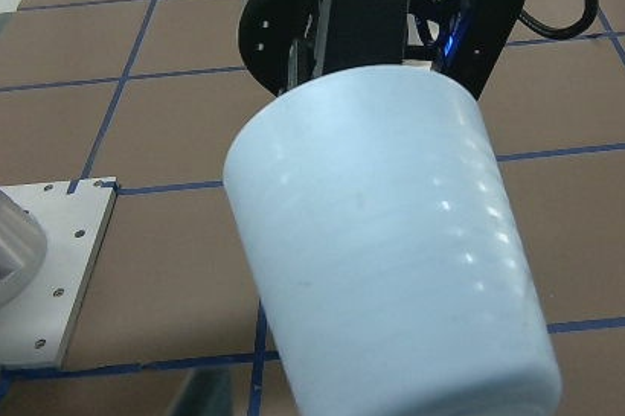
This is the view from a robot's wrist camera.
Estimate the straight-line distance from the gripper tips to the IKEA cup at (389, 278). Report lengths in centimeters.

2.7

